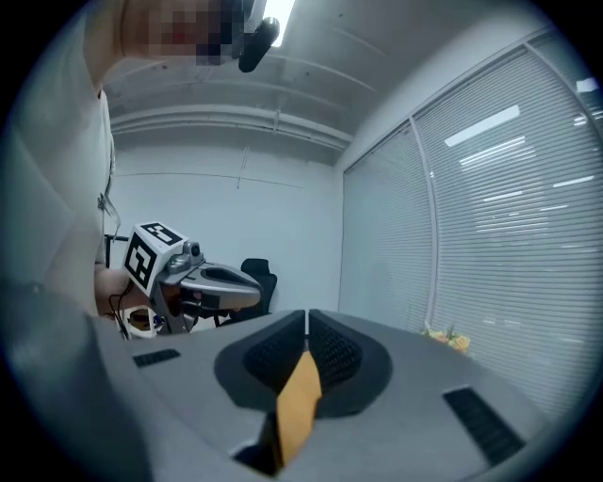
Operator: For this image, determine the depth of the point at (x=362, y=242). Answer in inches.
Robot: 54.2 inches.
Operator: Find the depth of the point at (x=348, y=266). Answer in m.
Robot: 1.563 metres.
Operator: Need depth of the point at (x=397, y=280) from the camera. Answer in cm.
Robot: 94.0 centimetres.
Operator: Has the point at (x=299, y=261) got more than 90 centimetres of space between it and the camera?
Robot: Yes.
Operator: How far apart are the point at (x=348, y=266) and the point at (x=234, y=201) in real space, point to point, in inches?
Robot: 61.7 inches.
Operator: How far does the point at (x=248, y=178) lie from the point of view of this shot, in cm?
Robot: 168.8 centimetres.
